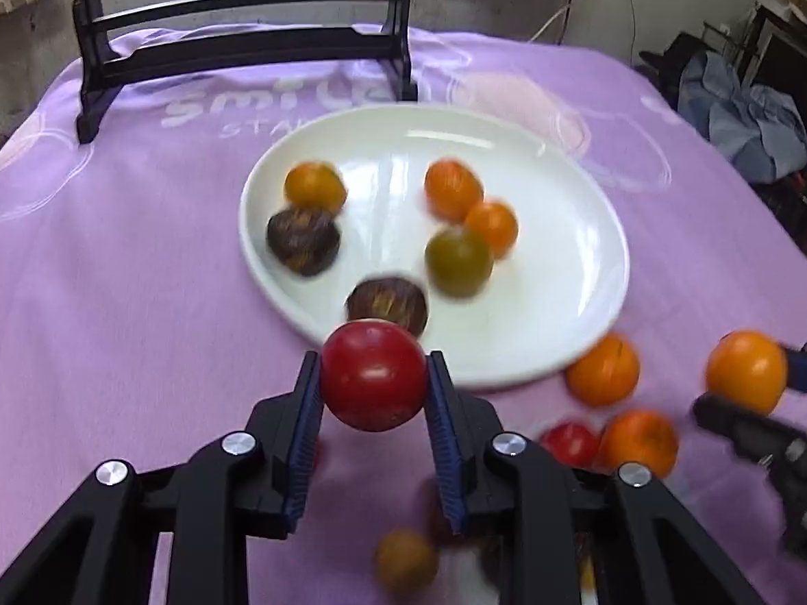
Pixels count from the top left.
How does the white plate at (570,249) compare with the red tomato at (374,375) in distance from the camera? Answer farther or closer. farther
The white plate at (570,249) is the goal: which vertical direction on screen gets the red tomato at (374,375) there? up
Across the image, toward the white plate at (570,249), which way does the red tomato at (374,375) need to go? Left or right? right
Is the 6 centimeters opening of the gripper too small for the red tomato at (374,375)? no
